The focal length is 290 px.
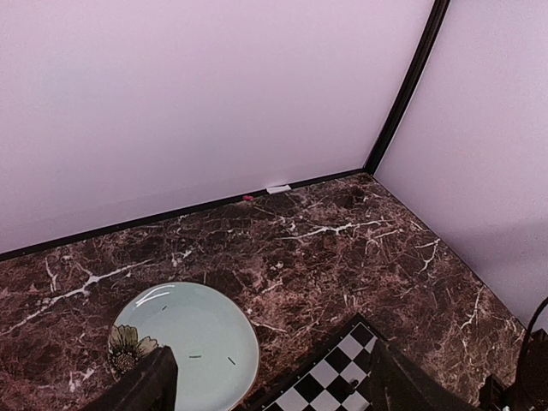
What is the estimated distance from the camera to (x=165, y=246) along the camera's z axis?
0.47 metres

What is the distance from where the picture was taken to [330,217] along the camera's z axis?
24.95 inches

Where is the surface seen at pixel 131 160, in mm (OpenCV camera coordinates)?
(-221, -75, 444)

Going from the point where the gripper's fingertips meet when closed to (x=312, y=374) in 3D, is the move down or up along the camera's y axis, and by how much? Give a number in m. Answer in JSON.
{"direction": "down", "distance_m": 0.169}

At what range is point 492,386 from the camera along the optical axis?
0.748 feet

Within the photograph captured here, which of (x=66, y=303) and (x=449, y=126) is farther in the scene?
(x=449, y=126)

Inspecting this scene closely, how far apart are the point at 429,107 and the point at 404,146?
14.6 centimetres

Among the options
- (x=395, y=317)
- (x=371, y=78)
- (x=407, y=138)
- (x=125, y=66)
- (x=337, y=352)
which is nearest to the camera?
(x=125, y=66)

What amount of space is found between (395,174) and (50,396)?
96.1cm

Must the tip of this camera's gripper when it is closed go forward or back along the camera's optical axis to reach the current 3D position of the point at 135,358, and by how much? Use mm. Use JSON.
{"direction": "forward", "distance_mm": 221}

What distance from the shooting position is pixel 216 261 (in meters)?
0.48

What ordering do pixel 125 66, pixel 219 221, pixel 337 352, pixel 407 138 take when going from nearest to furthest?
pixel 125 66
pixel 337 352
pixel 219 221
pixel 407 138

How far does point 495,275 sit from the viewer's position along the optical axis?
0.60 m

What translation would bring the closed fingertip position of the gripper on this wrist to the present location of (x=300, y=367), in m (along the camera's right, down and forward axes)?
(0.043, 0.162, 0.261)

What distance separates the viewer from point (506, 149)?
537 millimetres

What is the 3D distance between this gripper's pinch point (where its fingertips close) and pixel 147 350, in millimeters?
311

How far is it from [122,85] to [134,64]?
0.111 feet

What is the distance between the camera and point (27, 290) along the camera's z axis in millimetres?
333

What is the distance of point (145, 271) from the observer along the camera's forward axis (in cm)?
42.6

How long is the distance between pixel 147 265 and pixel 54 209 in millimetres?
190

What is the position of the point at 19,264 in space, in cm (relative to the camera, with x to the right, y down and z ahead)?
(-40.6, 9.4, 35.7)

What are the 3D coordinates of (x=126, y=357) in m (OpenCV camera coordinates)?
(-0.176, 0.189, 0.308)

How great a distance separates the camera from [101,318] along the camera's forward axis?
0.35 metres

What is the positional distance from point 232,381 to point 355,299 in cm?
26.0

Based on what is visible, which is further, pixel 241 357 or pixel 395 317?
pixel 395 317

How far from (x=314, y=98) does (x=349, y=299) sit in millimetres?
404

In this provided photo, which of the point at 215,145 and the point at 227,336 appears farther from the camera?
the point at 215,145
